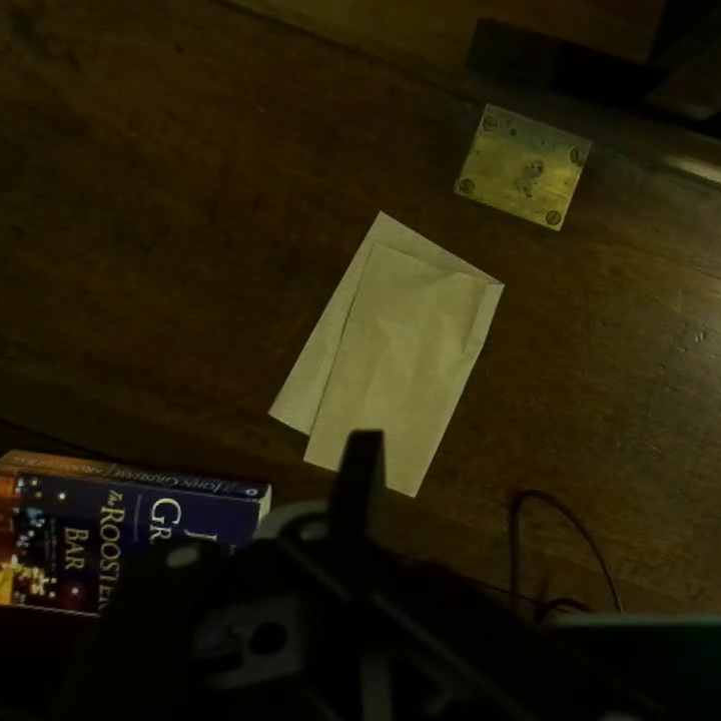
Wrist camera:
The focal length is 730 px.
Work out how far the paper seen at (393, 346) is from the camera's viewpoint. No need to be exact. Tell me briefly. 53 centimeters from the camera.
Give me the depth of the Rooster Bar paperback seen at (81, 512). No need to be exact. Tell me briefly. It's roughly 51 centimeters from the lens.
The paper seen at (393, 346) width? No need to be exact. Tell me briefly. 11 centimeters or so.
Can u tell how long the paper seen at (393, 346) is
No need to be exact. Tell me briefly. That's around 18 centimeters.
